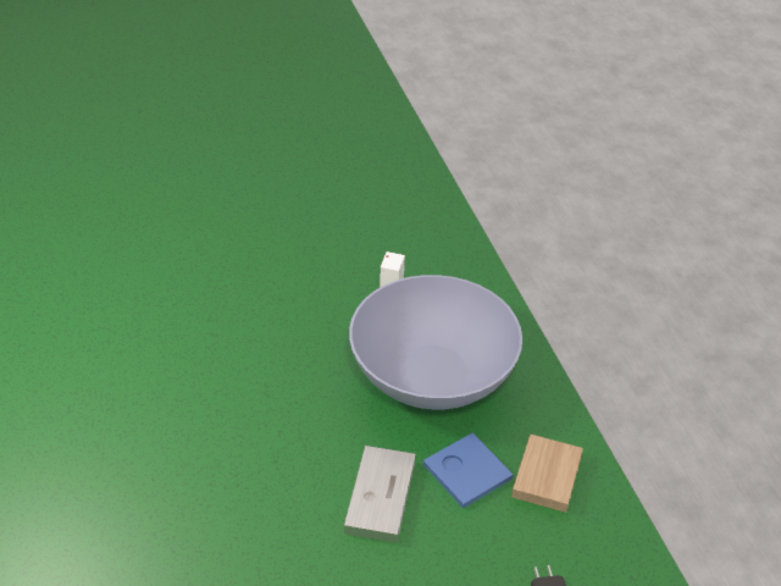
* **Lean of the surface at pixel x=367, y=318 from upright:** 24°
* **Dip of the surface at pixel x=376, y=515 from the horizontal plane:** 0°
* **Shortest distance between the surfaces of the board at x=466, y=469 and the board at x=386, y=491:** 0.01 m
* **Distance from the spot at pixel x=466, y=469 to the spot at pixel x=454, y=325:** 0.20 m
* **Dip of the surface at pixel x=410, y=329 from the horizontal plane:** 37°
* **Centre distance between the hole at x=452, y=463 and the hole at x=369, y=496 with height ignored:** 0.10 m
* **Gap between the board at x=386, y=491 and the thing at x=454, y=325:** 0.05 m
